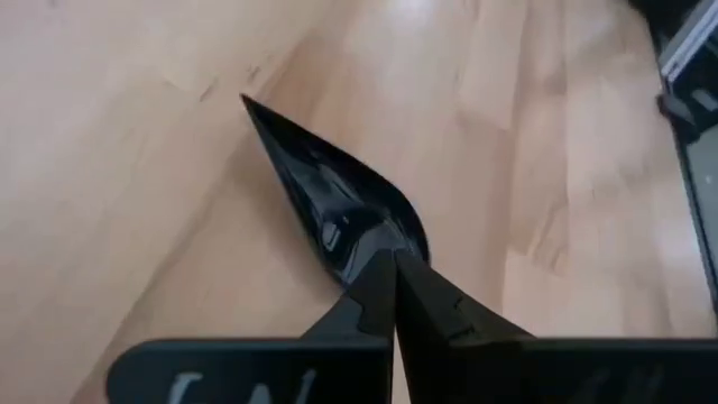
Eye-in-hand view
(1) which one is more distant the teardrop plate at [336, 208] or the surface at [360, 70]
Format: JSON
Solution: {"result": "surface at [360, 70]"}
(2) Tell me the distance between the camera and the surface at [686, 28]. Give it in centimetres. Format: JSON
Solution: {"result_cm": 41.7}
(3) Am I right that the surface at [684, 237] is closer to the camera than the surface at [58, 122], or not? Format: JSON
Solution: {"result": false}
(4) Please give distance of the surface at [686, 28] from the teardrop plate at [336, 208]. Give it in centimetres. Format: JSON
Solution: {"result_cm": 51.5}
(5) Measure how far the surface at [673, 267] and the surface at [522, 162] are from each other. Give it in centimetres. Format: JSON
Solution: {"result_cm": 15.4}
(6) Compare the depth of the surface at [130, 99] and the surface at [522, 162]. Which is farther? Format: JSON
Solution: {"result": "surface at [522, 162]"}
